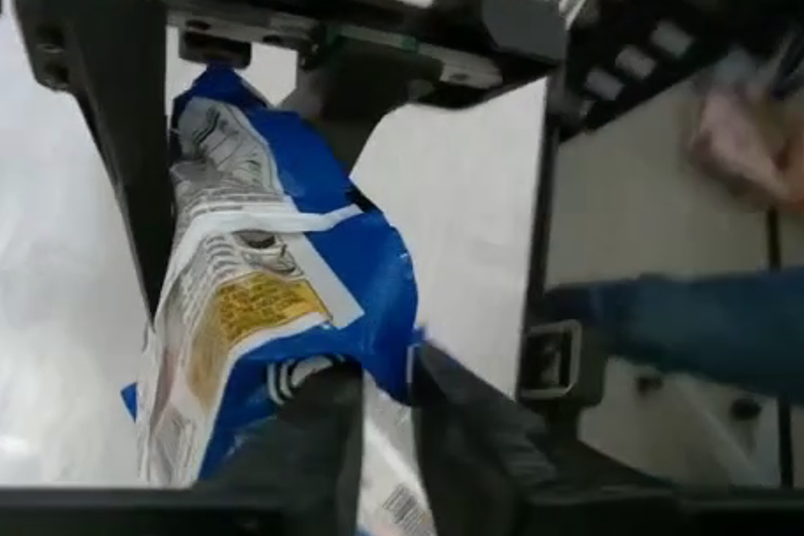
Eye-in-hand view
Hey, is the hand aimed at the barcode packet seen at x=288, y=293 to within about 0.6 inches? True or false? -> false
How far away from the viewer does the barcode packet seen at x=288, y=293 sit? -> 4 inches
